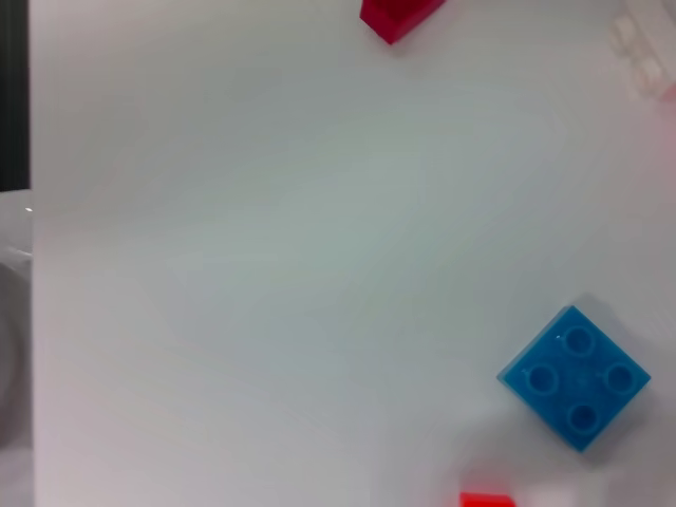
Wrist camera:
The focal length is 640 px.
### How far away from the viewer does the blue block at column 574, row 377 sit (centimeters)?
19.1 centimeters

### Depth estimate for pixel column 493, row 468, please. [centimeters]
19.6 centimeters

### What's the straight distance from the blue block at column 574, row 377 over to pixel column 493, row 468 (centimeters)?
3.7 centimeters

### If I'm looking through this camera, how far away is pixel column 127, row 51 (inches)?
8.8 inches

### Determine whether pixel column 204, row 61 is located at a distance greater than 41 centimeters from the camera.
No

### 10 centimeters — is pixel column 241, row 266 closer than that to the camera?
No

